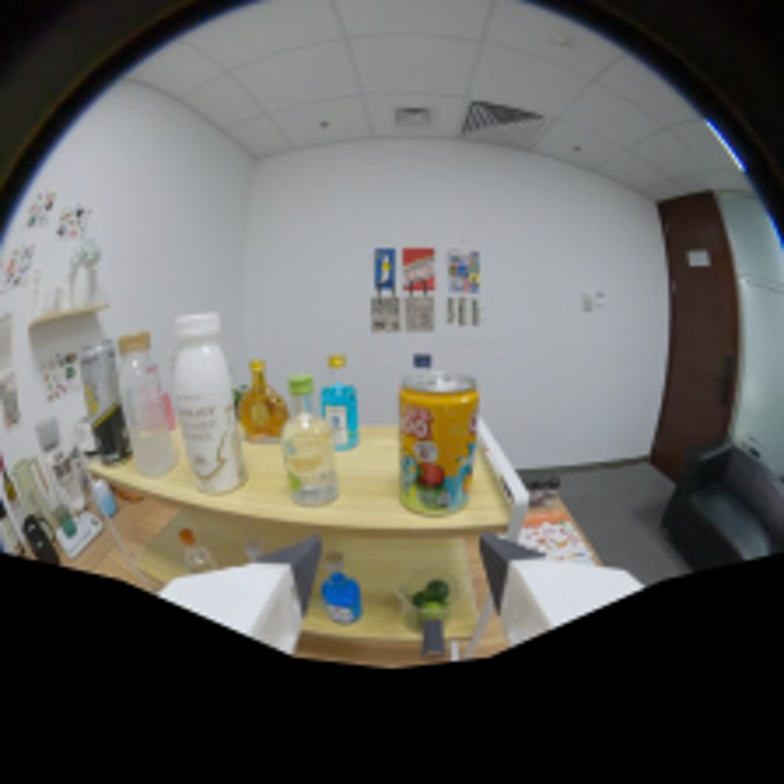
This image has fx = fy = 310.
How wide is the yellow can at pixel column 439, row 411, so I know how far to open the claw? ~49 millimeters
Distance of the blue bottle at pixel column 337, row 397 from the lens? ~304 millimeters
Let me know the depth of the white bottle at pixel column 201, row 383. ~200 millimeters
